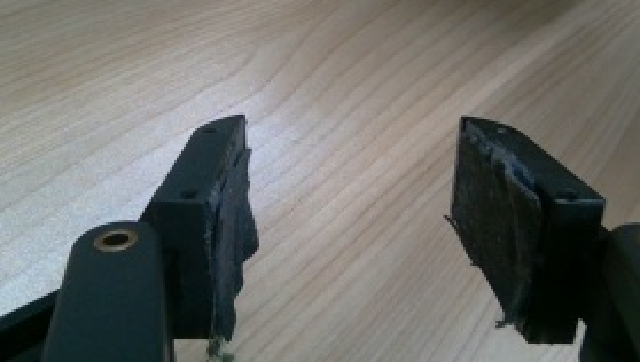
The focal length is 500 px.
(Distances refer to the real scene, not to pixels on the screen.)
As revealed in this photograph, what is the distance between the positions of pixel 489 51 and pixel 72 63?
16.7cm

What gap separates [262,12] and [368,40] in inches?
1.70

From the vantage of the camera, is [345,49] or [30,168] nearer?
[30,168]

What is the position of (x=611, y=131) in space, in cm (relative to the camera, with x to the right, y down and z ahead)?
(13.1, -2.2, 22.6)

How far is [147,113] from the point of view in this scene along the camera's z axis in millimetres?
152

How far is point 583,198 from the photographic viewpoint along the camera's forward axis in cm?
7.3

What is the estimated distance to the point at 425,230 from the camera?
0.565ft

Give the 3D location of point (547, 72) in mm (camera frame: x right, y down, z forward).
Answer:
(103, -50, 226)

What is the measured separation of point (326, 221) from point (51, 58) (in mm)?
99

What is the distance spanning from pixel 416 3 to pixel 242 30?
8.2 centimetres

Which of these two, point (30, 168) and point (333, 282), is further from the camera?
point (333, 282)

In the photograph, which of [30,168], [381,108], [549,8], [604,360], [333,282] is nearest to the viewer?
[604,360]

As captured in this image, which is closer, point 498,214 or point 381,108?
point 498,214

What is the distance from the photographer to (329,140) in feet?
0.56

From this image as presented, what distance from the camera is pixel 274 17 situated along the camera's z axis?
0.598 ft

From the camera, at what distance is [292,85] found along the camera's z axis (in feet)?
0.57

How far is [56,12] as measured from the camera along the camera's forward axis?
0.499ft

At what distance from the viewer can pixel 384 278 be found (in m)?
0.16

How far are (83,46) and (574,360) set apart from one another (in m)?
0.19

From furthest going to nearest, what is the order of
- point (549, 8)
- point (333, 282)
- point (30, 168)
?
point (549, 8)
point (333, 282)
point (30, 168)

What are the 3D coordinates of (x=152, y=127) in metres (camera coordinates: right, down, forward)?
(-0.051, -0.017, 0.150)

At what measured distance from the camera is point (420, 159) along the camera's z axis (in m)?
0.18

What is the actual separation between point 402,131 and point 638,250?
0.389 ft
